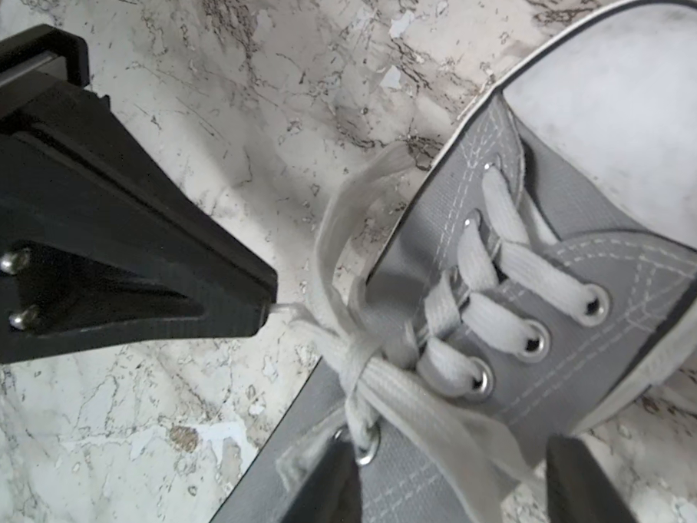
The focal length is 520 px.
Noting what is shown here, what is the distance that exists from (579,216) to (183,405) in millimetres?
197

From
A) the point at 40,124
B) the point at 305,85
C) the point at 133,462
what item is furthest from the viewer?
the point at 133,462

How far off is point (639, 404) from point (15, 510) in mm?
308

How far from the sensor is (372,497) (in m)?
0.138

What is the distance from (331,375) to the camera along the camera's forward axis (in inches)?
6.37

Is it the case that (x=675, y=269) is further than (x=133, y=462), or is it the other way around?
(x=133, y=462)

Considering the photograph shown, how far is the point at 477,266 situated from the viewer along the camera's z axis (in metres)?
0.131

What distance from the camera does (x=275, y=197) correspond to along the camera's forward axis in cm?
23.9

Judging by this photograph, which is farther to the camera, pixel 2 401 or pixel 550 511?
pixel 2 401

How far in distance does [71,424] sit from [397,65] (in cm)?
23.2

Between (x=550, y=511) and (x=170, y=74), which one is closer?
(x=550, y=511)

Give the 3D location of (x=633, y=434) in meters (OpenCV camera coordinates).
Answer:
(0.084, 0.047, 0.146)

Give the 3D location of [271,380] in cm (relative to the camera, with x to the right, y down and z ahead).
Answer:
(-2.8, 4.3, 22.8)

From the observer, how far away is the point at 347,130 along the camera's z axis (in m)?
0.220

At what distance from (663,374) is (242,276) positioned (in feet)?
0.378

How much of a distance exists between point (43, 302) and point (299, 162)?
110mm

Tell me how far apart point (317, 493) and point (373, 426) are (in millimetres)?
52

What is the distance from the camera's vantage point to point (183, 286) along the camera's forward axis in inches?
5.75

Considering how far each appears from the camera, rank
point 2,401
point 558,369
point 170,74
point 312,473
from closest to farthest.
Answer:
1. point 312,473
2. point 558,369
3. point 170,74
4. point 2,401

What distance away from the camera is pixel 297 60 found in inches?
9.55

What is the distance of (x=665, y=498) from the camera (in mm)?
141

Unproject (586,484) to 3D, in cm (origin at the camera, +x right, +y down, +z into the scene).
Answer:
(3.8, 3.2, 8.1)

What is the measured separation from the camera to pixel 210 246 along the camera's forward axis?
14.8 centimetres
